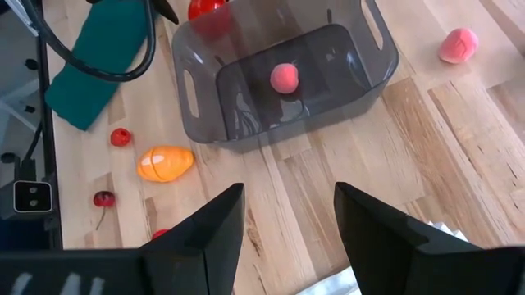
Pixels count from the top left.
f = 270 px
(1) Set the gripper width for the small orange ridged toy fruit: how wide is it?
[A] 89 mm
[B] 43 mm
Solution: [B]
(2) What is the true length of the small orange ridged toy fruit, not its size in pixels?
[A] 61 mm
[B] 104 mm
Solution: [A]
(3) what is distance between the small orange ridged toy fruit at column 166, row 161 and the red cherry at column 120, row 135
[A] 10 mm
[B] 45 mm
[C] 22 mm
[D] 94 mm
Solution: [D]
